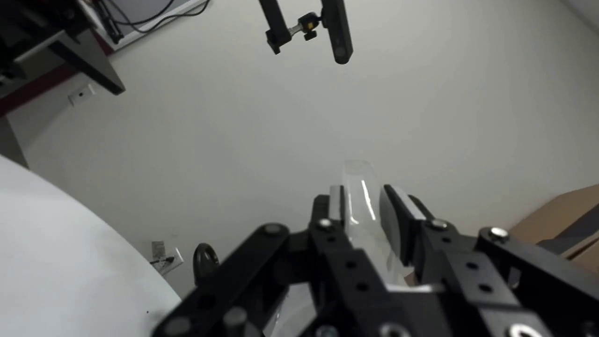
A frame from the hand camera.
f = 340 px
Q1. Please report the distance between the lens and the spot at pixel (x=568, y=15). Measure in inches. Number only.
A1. 62.6

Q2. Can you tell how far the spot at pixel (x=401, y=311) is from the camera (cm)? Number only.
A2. 8.0

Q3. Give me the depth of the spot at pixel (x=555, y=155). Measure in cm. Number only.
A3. 153.9

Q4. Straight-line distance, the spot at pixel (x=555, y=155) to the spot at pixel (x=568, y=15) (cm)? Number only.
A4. 65.9

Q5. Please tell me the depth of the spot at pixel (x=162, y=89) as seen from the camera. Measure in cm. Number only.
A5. 153.4

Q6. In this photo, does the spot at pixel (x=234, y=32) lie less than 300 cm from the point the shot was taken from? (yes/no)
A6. Yes

